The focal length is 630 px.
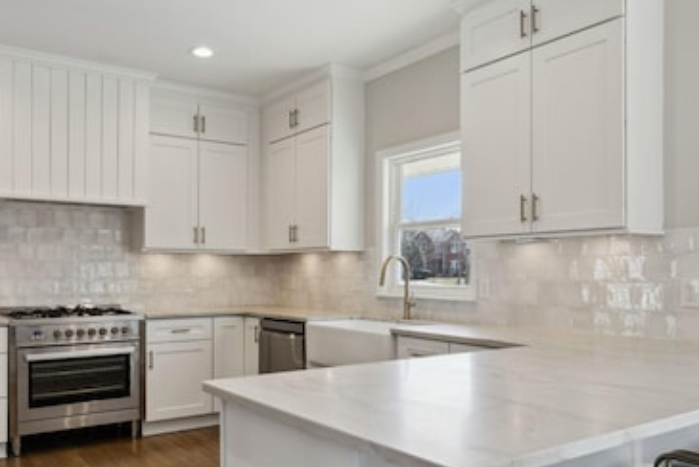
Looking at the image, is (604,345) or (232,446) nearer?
(232,446)

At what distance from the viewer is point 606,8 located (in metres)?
2.88

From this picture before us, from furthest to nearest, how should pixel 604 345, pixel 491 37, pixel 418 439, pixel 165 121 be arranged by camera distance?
pixel 165 121
pixel 491 37
pixel 604 345
pixel 418 439

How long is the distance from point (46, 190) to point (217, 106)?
160 centimetres

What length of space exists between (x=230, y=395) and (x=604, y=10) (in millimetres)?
2364

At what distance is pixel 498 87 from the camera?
331cm

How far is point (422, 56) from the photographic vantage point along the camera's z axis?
13.9 feet

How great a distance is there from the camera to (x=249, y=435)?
5.24 ft

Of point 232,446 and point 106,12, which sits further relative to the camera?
point 106,12

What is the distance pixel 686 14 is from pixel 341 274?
2791 millimetres

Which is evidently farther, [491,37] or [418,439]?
[491,37]

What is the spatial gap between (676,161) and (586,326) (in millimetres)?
864

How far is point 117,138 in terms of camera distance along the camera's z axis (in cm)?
454

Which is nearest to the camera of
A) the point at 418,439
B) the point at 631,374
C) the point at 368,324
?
the point at 418,439

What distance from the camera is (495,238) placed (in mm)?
3321

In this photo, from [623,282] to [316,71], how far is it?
8.67 feet

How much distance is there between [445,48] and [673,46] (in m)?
1.46

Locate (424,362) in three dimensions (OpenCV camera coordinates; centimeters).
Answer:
(24, 43, 209)

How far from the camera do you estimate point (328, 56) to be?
4.42 metres

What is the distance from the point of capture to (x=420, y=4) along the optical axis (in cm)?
358

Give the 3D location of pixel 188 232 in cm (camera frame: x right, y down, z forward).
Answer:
(-130, 0, 497)

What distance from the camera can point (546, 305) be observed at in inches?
134

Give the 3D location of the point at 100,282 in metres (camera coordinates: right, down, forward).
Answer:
(-1.96, 0.39, 4.79)
